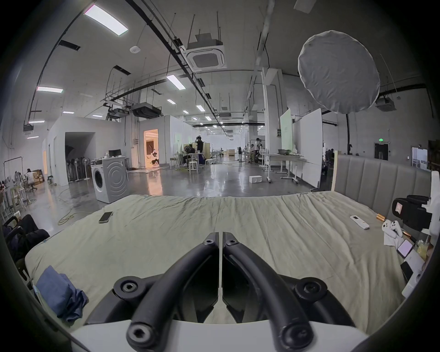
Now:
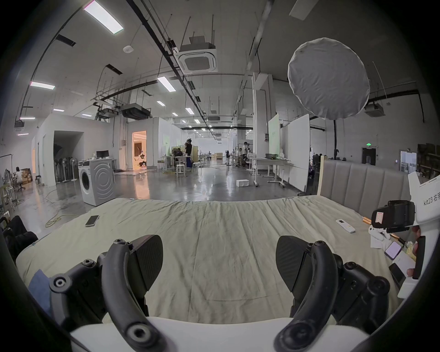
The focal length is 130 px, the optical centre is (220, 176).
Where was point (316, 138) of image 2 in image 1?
[328, 133]
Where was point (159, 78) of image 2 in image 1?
[168, 77]
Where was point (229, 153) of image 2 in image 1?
[241, 149]
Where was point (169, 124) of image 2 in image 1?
[180, 121]
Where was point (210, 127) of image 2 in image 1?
[222, 124]
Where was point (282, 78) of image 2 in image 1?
[292, 73]
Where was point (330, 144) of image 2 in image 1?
[342, 139]
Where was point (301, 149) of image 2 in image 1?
[313, 144]
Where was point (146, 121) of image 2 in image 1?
[157, 119]
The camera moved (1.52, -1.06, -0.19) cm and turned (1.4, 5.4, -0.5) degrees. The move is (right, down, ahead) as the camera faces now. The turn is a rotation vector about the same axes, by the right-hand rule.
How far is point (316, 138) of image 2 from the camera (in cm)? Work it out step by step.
Match in image 1: (328, 133)
Lens distortion: too large to triangulate
Depth ≈ 736.0 cm
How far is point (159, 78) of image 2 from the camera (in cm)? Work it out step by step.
Match in image 1: (168, 77)
Lens distortion: too large to triangulate
Depth ≈ 314.2 cm
